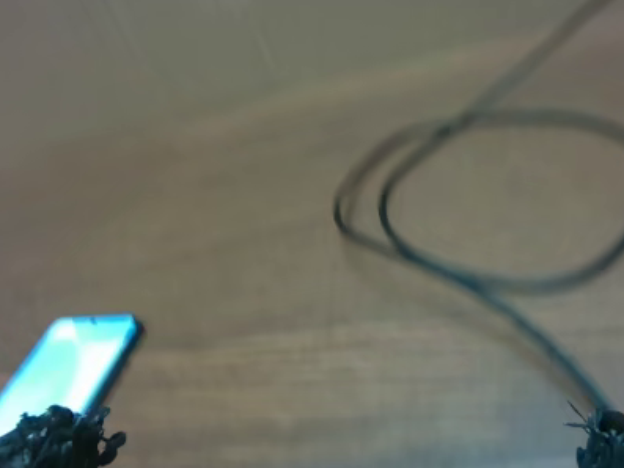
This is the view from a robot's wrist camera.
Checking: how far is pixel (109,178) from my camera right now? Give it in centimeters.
Somewhere near 54.8 cm.
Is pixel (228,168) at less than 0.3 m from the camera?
nope
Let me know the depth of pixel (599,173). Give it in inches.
The depth is 11.9 in.
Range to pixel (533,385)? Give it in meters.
0.216 m or so.
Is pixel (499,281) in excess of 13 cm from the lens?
yep
